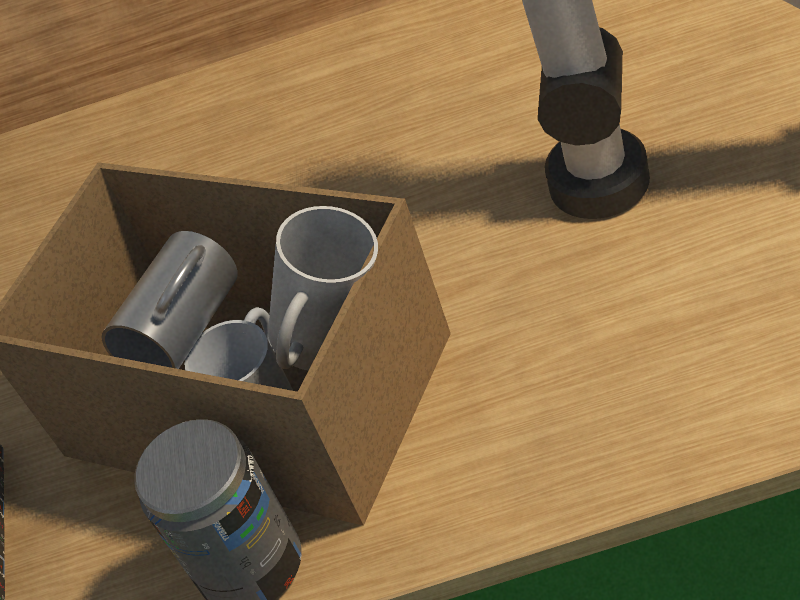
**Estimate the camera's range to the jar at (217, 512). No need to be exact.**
Around 98 cm.

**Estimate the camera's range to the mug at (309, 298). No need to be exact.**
Around 104 cm.

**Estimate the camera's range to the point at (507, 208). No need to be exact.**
Around 129 cm.

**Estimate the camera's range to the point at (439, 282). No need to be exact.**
Around 125 cm.

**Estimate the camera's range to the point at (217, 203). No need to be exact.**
Around 118 cm.

